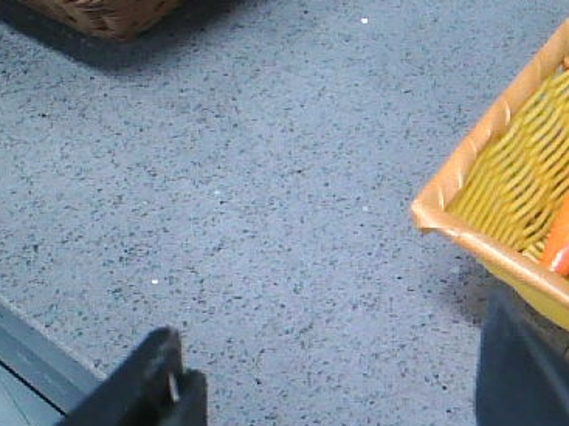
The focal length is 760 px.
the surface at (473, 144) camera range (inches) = 13.2
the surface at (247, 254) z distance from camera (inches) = 15.2
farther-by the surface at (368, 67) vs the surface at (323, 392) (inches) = 5.6
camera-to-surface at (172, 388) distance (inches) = 4.0
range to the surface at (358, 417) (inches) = 12.8
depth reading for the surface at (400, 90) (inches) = 18.2
